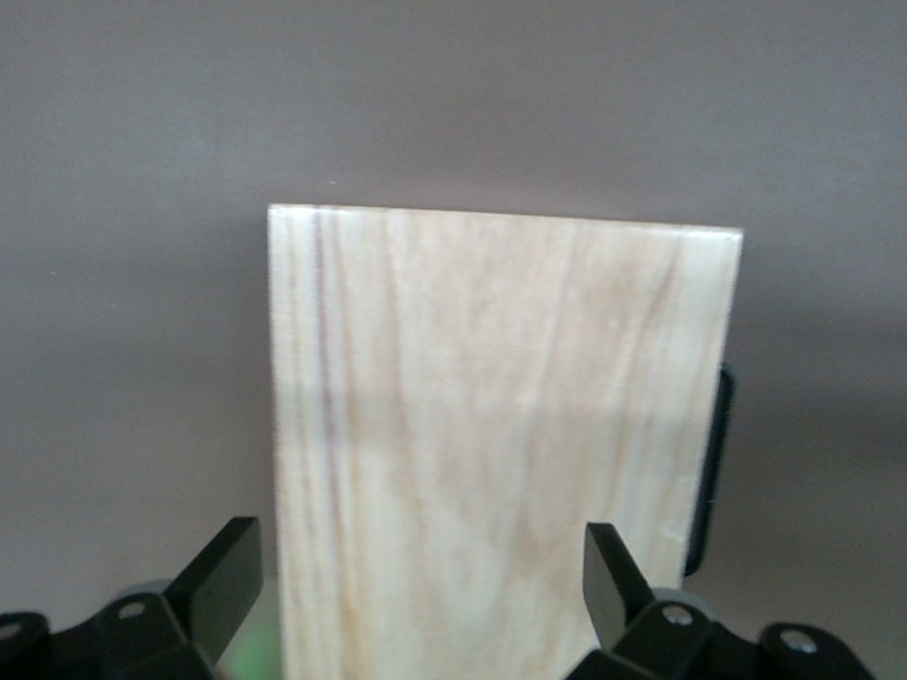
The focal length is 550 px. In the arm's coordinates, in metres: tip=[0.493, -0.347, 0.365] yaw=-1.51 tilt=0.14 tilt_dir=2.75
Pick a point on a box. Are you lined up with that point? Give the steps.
Box: pixel (502, 425)
Where the gripper would land: (457, 393)
Gap right in the image: about 0.026 m
Gap up in the image: about -0.020 m
Image right, in the arm's axes = (cos(yaw), sin(yaw)) = (cos(-1.51), sin(-1.51)) = (0.061, -0.998)
Image up, in the arm's axes = (-sin(yaw), cos(yaw)) = (0.998, 0.061)
Move = gap right * image right + gap up * image up = 0.026 * (0.061, -0.998) + (-0.020) * (0.998, 0.061) = (-0.018, -0.027) m
Target = tip + move = (0.493, -0.347) + (-0.018, -0.027) = (0.475, -0.374) m
Length of the move = sqrt((-0.018)^2 + (-0.027)^2) = 0.032 m
Lined up (within 0.02 m)? 0.032 >= 0.02, so no
